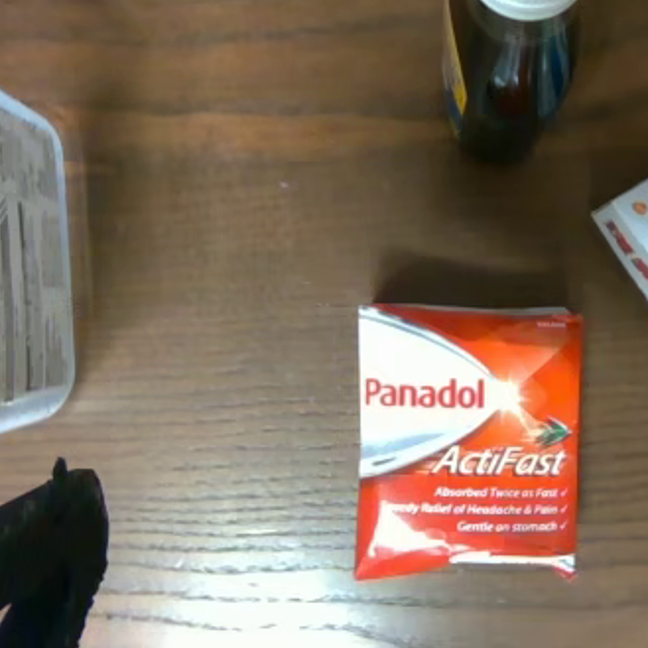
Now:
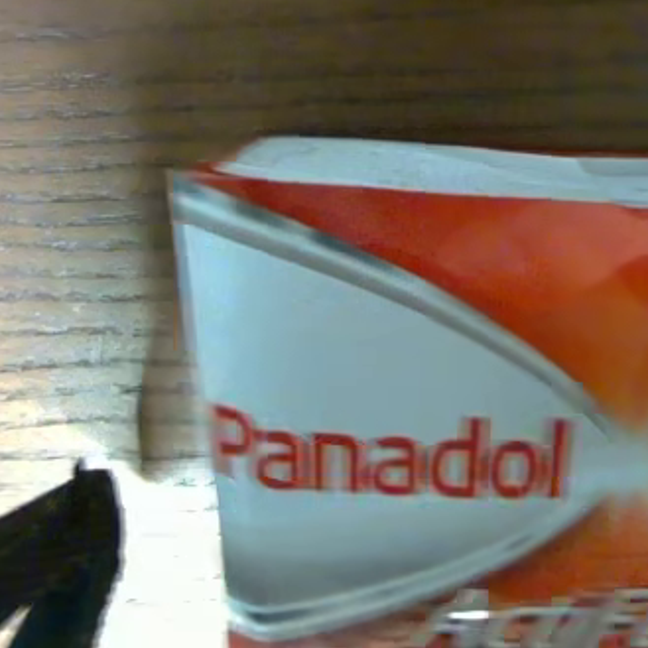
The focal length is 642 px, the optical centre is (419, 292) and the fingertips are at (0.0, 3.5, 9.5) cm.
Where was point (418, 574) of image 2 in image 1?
[434, 439]
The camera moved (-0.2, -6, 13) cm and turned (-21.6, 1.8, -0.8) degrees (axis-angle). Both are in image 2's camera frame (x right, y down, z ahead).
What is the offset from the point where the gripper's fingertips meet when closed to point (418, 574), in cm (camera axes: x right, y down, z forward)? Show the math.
Same point in image 1: (434, 439)
Lens distortion: small
With the camera's turn undone = (434, 439) rotated by (21.6, -1.8, 0.8) degrees = (413, 194)
Shift in y = 194 - 574 = -380 px
Pixels from centre = 194 - 292 = -98 px
Depth = (focal length · move down - pixels from centre · move ahead) / shift = (642 · (-6) - (-98) · 13) / (-380) = (-3852 - (-1274)) / (-380) = -2578 / (-380) = 6.8 cm
Right of the camera = (x - centre x) · depth / focal length = (418 - 419) · 6.8 / 642 = 0.0 cm
Down from the camera = (y - centre y) · depth / focal length = (574 - 292) · 6.8 / 642 = 3.0 cm
Offset = (right, down, depth) - fingertips = (0.0, 3.0, 6.8) - (0.0, 3.5, 9.5) = (0.0, -0.5, -2.7) cm
If I closed now, would that point be between the fingertips? maybe
